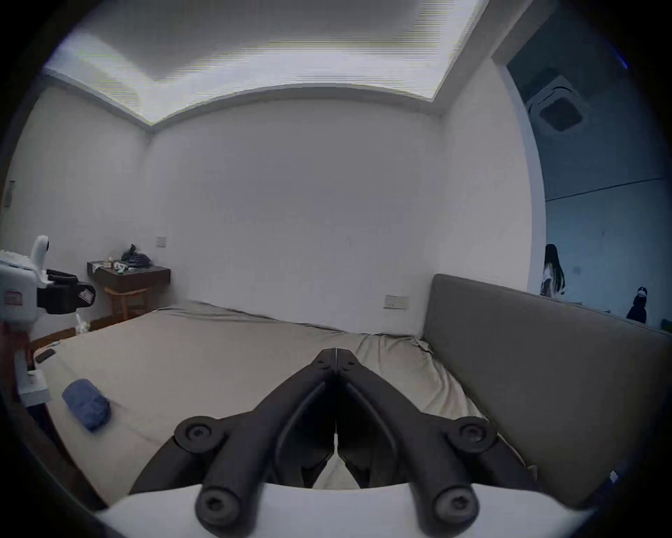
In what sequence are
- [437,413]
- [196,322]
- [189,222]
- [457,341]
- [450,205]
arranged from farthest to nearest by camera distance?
[189,222], [450,205], [196,322], [457,341], [437,413]

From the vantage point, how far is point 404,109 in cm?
126.5

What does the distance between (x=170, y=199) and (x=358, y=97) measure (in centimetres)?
195.3

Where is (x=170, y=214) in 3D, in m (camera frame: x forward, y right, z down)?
(1.434, -1.585, -0.529)

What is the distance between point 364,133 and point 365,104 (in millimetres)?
324

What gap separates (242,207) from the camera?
1.40 metres

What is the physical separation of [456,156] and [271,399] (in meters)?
1.63

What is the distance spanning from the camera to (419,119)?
1265 millimetres

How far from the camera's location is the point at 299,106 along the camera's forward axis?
1306mm

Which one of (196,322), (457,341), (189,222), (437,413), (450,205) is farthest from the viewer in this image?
(189,222)

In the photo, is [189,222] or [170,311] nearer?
[170,311]

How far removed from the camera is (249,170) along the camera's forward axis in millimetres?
1370

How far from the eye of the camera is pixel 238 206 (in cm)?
139.6

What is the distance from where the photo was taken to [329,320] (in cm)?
142.9

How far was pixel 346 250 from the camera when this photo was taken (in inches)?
54.47

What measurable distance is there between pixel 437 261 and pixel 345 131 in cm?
122.2

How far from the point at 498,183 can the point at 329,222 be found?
1.09 meters

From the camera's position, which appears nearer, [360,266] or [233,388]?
[233,388]

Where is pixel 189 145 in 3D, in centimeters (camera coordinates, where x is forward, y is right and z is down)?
(137.4, -145.4, -123.6)

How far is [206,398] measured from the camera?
51.1 cm

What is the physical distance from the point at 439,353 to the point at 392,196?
110.0 cm

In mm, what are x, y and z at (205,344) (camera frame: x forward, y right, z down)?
(872, -694, 397)
